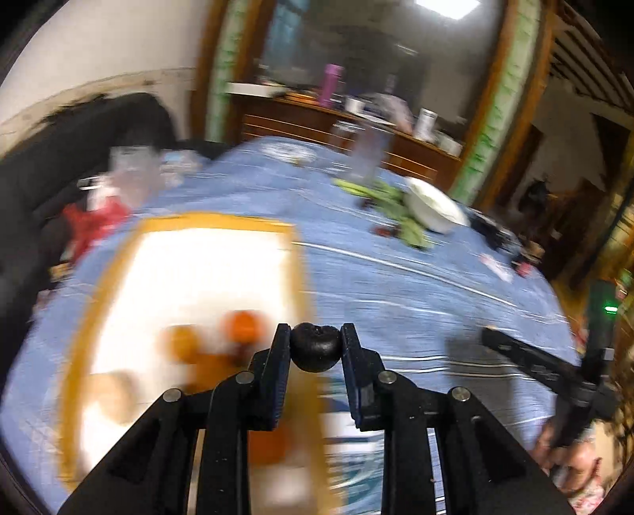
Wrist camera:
[request] depth from camera for the small dark round fruit at <316, 348>
(in millimeters) Just the number.
[reply] 107
[request] Could you tell me how far apart the small dark round fruit at <316, 348> and pixel <261, 151> really are in millimeters? Just the number.
[reply] 535
[request] With pixel <508, 318> as zero, what's the depth of pixel <407, 123> in millimeters? Just the number.
[reply] 622
[request] Say how much deeper pixel <299, 135> sits than pixel <320, 340>. (in millimeters) Just the number.
[reply] 946
[request] Which is at less depth: pixel <497, 209> or pixel <261, 151>?
[reply] pixel <261, 151>
[request] Report the depth value at pixel <350, 430>. (in millimeters) Just the number.
[reply] 166
